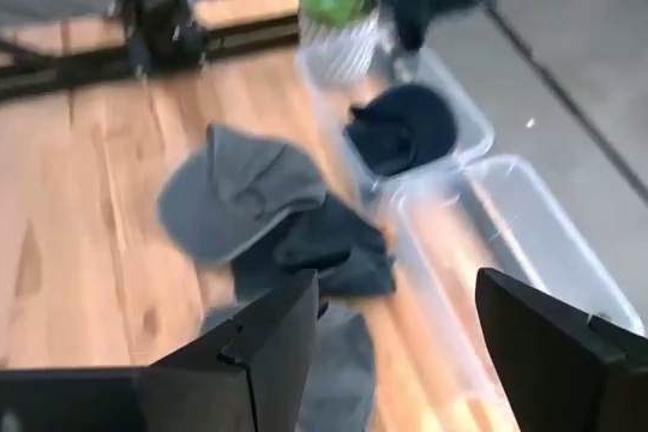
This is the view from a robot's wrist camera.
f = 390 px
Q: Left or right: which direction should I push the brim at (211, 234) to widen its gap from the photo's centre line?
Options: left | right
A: left
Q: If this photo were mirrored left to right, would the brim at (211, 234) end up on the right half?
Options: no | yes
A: yes
